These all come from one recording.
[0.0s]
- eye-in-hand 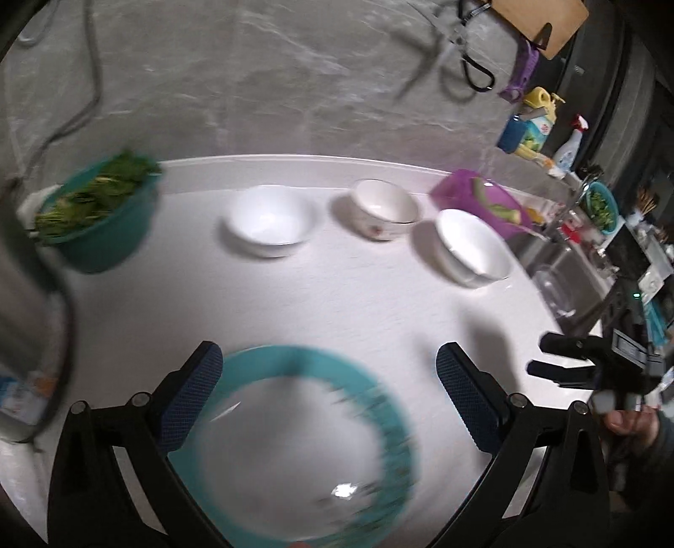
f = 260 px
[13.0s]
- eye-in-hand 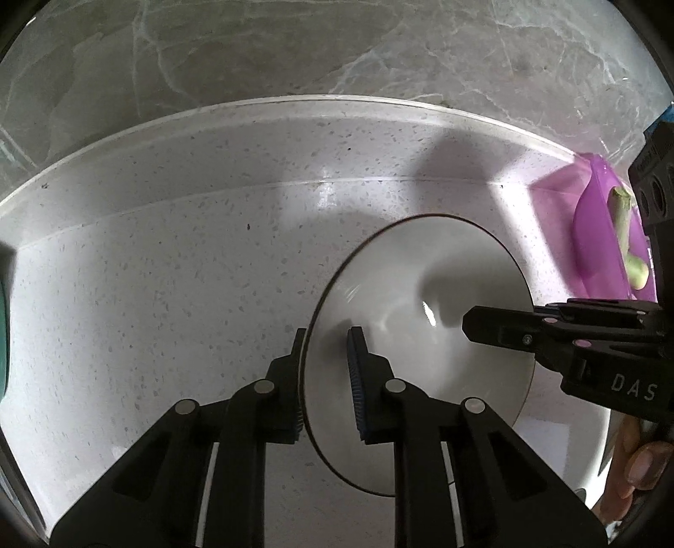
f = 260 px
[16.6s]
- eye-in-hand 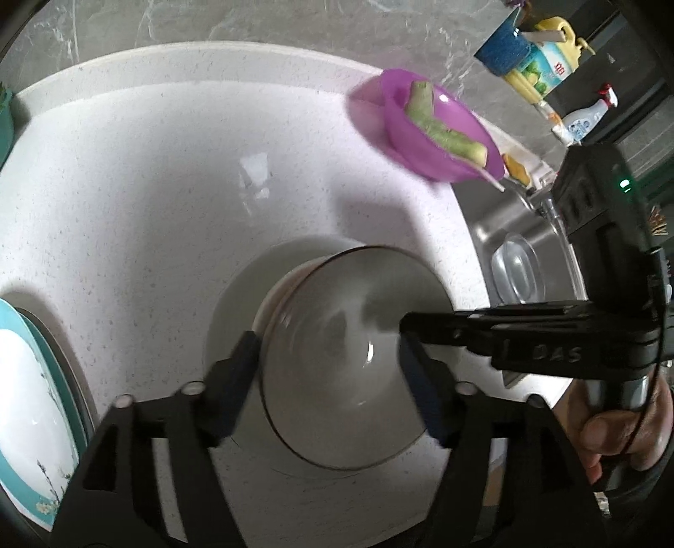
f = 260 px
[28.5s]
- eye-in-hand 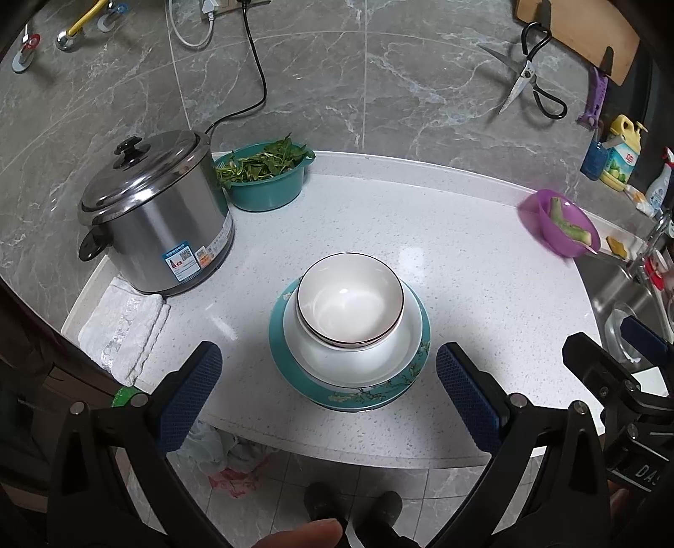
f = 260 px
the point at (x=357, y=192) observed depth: 55.7 centimeters
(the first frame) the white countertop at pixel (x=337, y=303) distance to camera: 36.5 centimeters
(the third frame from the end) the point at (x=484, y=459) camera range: 4.3 centimeters
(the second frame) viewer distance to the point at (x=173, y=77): 11.2 centimeters
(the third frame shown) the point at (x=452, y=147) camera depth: 37.7 centimeters
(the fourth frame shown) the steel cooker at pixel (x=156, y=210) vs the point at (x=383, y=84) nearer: the steel cooker at pixel (x=156, y=210)
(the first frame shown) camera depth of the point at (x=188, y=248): 37.0 centimeters
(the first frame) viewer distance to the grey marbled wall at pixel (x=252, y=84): 31.5 centimeters
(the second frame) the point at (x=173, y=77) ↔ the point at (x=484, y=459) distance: 24.1 centimeters
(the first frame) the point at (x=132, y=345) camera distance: 24.9 centimeters
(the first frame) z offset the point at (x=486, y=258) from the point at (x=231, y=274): 13.0 centimeters
